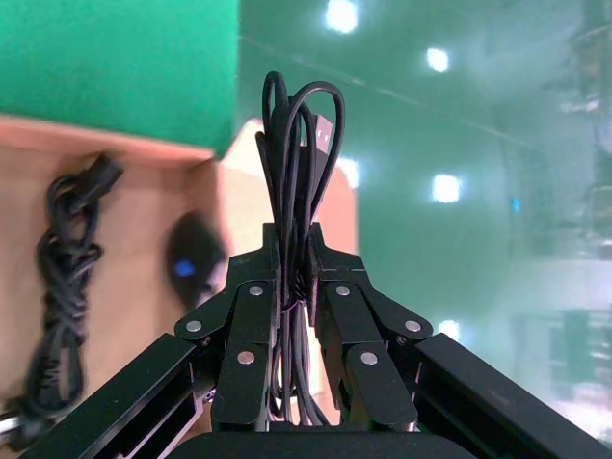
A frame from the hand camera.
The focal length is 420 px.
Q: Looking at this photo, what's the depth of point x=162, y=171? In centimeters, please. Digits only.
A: 35.4
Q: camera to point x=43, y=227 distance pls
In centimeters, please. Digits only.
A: 29.4
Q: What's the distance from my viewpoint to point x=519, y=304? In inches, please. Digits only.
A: 63.6
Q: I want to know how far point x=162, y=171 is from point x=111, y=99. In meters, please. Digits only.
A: 0.074
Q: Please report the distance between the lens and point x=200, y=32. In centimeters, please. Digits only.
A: 40.7
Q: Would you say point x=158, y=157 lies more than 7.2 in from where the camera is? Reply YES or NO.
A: YES.
